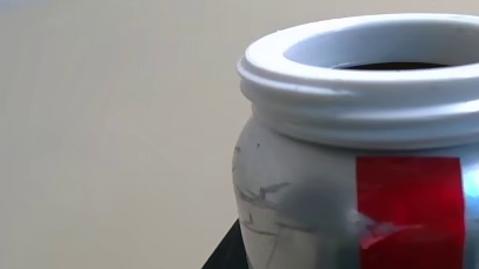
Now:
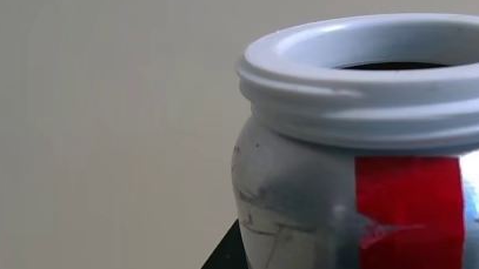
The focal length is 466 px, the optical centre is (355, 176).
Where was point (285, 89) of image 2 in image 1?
moved
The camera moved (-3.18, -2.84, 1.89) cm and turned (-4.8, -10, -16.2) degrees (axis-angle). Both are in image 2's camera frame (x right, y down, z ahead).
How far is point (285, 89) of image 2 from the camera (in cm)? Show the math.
Same point in image 1: it moved, so can't triangulate
Estimated depth ≈ 6.7 cm
